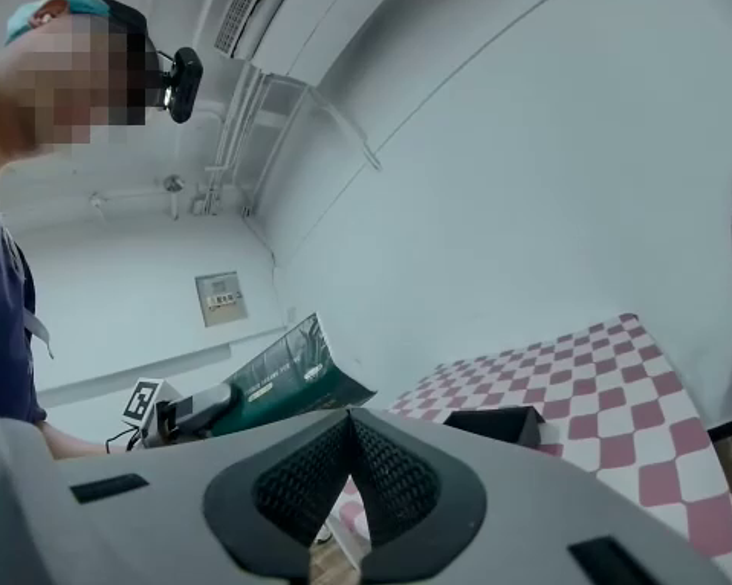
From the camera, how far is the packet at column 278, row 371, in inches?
7.3 inches
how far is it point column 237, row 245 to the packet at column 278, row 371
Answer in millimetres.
2821 millimetres
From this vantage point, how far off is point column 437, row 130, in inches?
42.4 inches
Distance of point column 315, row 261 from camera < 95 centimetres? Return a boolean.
False
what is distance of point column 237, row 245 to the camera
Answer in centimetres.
251.3 centimetres
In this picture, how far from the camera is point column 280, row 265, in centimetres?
258.0 centimetres
